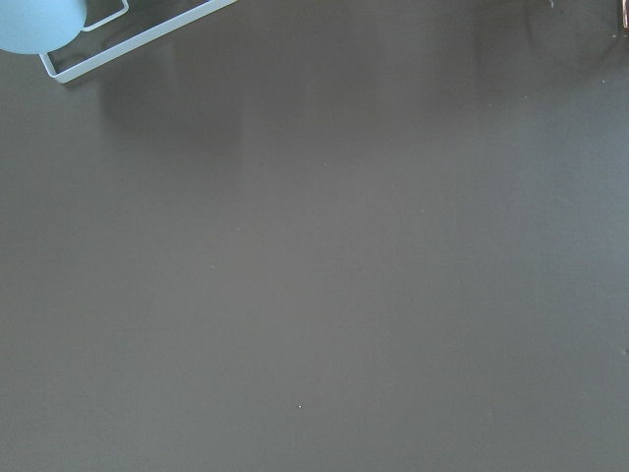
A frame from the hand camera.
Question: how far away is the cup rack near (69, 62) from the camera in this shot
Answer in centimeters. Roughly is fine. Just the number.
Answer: 39

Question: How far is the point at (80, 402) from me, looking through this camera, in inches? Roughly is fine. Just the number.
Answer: 15

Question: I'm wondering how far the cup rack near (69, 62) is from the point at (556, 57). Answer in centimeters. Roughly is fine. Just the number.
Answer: 42

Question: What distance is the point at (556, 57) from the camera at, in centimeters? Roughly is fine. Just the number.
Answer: 39

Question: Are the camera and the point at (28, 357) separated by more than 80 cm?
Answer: No

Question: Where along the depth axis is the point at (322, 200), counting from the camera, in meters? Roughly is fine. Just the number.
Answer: 0.39

